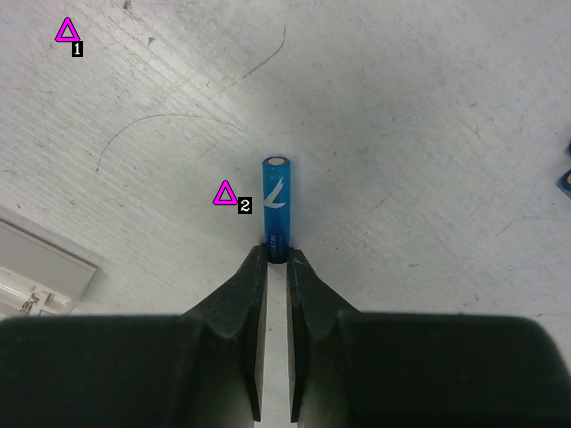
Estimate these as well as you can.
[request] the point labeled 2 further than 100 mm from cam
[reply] Yes
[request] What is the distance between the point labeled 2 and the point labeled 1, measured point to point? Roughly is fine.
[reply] Approximately 73 mm
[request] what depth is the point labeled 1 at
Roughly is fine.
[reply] Approximately 111 mm
